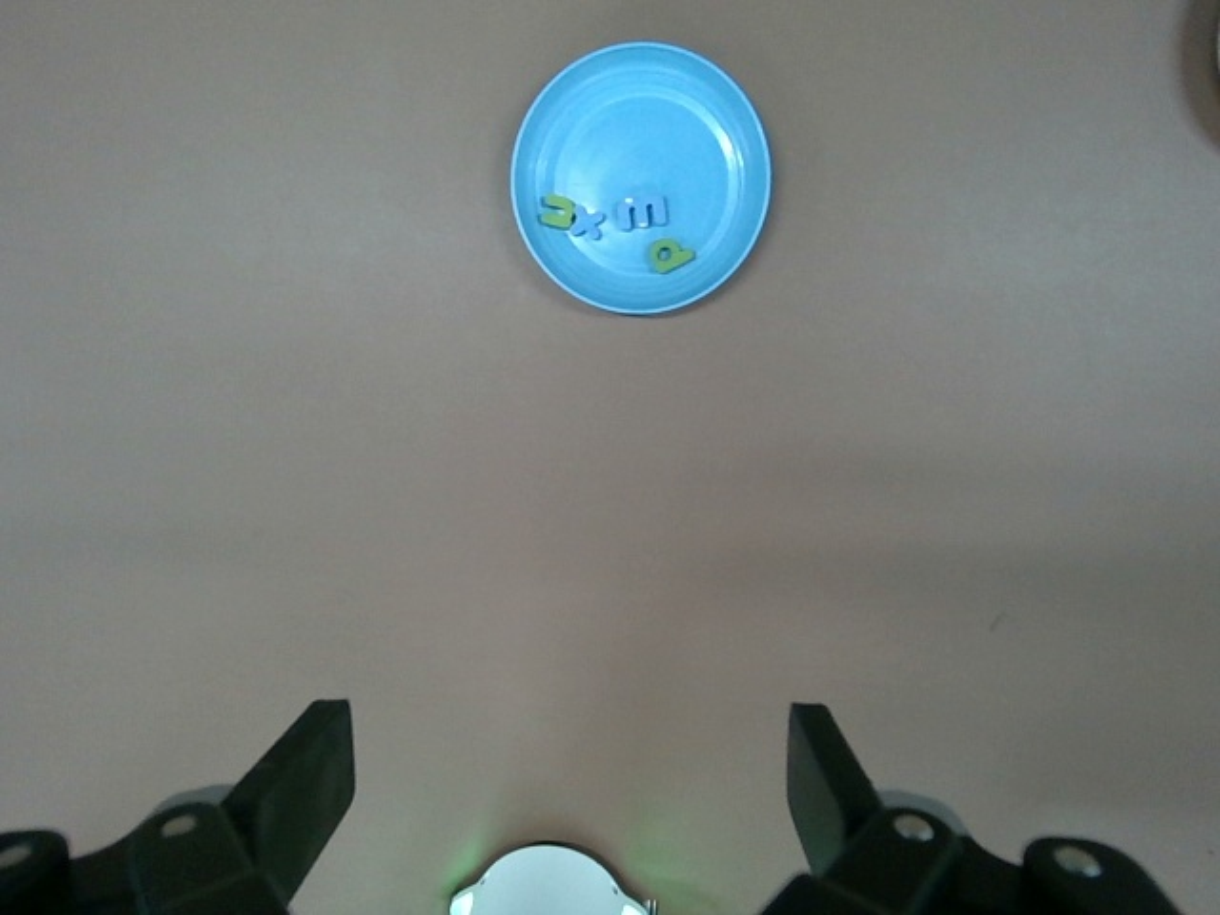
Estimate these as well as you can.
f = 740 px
What is the distance between the camera and the blue plate at (641, 161)? Measure in millimeters. Digits only.
=> 583
What would you say the width of the blue plate at (641, 161) is? Measure in millimeters. Digits only.
=> 198
